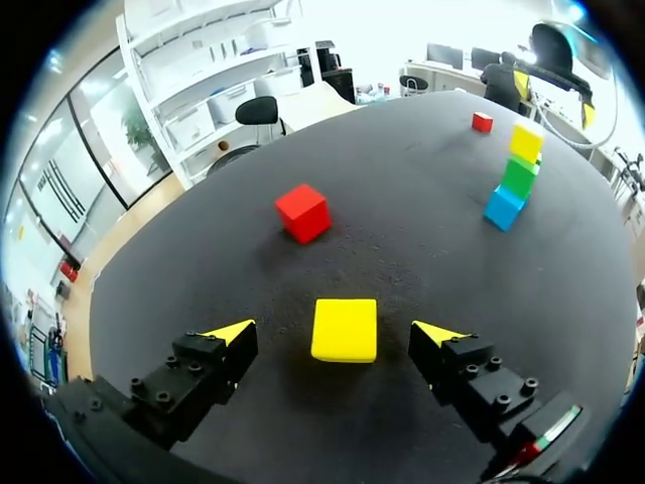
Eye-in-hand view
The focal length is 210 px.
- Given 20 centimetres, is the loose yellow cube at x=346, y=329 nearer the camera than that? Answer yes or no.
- Yes
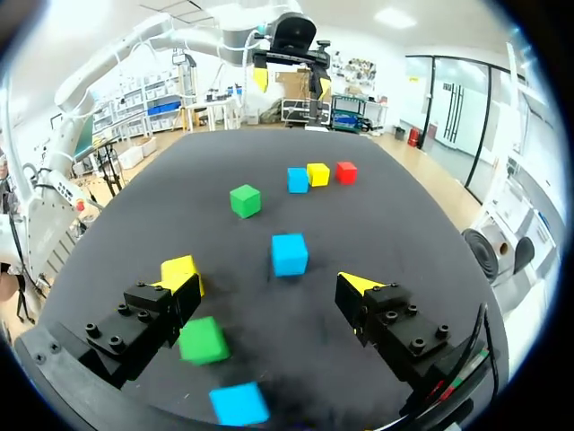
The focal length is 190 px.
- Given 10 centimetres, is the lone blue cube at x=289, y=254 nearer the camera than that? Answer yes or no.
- No
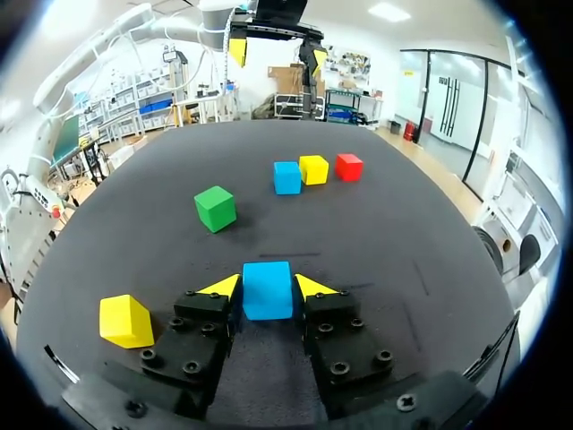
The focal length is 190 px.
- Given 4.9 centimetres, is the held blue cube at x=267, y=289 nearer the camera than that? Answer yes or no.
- No
